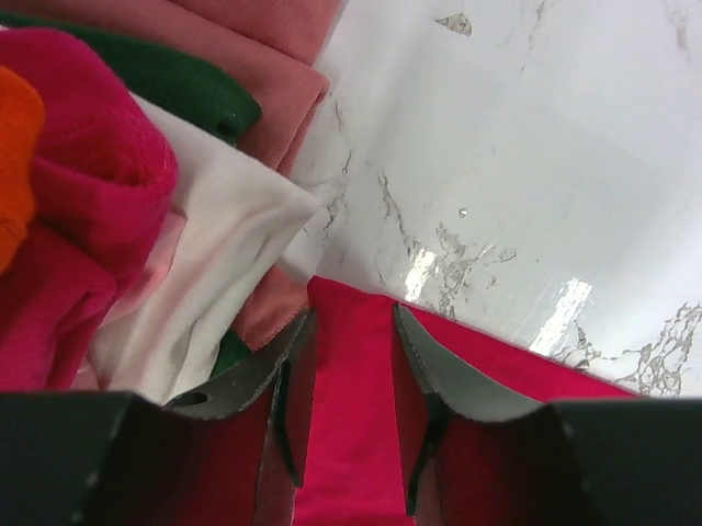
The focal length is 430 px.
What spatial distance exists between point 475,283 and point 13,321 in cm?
14.1

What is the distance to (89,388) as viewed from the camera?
0.400 ft

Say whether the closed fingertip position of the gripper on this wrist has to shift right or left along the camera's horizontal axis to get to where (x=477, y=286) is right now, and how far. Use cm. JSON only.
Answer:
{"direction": "right", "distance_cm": 4.9}

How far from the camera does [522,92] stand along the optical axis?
0.145m

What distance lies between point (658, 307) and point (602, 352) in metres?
0.029

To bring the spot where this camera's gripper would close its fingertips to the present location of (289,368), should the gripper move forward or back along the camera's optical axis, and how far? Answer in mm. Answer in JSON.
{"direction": "back", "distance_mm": 57}

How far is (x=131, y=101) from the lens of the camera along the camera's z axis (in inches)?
3.28

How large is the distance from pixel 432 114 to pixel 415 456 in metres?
0.108

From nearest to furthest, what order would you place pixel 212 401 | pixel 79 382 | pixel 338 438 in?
pixel 212 401, pixel 79 382, pixel 338 438

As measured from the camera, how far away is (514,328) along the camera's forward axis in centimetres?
17.5

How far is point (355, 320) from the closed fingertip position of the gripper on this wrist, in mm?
17

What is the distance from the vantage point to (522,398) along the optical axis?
0.074 m

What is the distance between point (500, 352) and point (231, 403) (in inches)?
5.25

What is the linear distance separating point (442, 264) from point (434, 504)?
0.101m

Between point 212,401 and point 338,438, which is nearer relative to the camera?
point 212,401

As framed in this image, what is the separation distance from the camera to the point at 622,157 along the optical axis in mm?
154

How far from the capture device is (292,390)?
90mm

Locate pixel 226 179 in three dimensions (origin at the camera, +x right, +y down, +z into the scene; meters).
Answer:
(-0.030, -0.020, 0.098)

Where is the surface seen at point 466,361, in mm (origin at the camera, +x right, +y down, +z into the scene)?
(45, 40, 177)

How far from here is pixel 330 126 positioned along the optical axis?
14.5 cm

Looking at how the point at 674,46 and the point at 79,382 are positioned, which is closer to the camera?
the point at 79,382

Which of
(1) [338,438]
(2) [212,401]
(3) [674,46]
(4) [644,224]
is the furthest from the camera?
(1) [338,438]

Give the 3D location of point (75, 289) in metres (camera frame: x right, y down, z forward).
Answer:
(-0.053, 0.005, 0.080)

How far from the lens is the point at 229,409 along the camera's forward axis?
0.068 m

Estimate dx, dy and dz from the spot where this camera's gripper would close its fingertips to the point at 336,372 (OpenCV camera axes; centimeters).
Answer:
(-0.7, 2.5, 2.3)

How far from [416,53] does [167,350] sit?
0.384 feet

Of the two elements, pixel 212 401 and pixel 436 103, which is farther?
pixel 436 103
